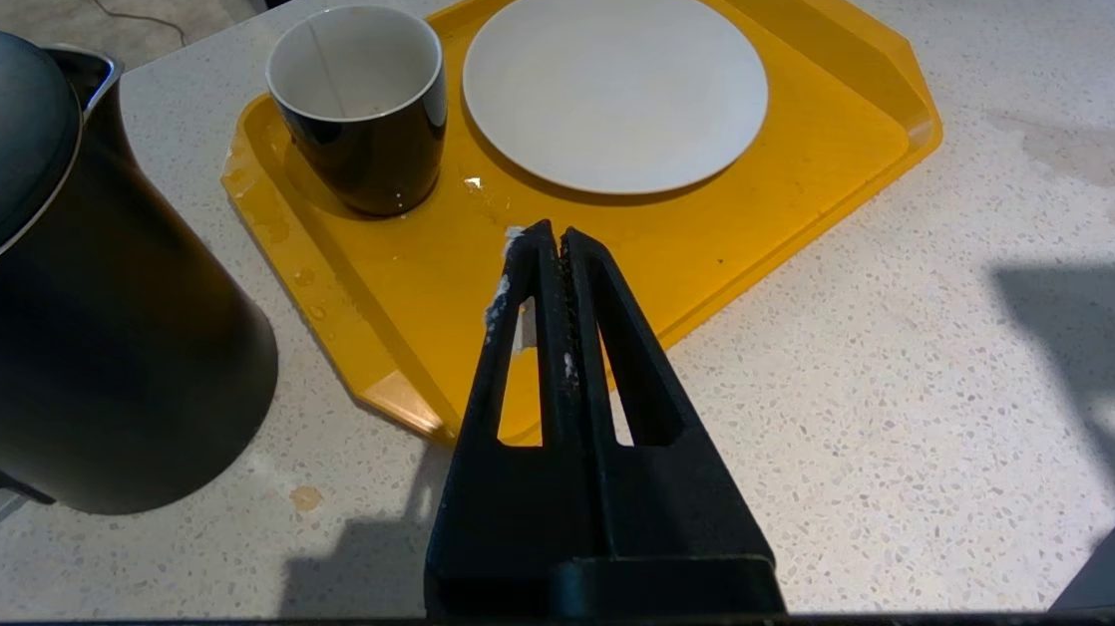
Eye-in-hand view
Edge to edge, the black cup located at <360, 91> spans 8.5 centimetres.
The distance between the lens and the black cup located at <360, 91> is 38.9 centimetres.
